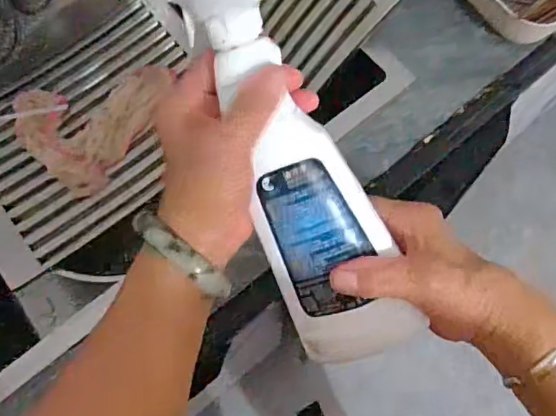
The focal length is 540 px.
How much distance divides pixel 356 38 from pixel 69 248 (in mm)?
418

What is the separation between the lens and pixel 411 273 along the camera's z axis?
32.6 centimetres

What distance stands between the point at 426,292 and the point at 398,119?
31.5 cm

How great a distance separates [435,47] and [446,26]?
31 mm

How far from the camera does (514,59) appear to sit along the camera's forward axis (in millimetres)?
608

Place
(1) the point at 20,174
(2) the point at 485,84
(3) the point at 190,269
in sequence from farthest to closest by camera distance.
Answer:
(1) the point at 20,174, (2) the point at 485,84, (3) the point at 190,269

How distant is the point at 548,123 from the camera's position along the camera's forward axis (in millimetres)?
1536

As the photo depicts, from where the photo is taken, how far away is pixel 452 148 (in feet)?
1.976

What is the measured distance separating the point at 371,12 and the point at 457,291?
0.391 meters

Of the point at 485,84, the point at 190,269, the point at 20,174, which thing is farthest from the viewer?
the point at 20,174

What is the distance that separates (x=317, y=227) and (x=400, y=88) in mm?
341

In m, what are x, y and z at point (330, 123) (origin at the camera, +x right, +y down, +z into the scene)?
(0.059, -0.096, 0.599)

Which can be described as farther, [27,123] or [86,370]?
[27,123]

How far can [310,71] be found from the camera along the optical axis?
0.651 metres

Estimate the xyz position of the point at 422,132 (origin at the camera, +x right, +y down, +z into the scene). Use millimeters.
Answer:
(160, -85, 589)

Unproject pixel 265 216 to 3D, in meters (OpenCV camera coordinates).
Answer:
(-0.007, 0.004, 0.331)

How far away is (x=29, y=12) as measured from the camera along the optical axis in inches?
25.23

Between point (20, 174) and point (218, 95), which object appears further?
point (20, 174)

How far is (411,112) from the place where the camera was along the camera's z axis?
0.601 metres

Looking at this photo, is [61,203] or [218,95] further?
[61,203]

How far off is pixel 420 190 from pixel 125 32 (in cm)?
44.4

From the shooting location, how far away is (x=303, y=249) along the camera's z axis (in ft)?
1.098

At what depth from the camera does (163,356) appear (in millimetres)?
321
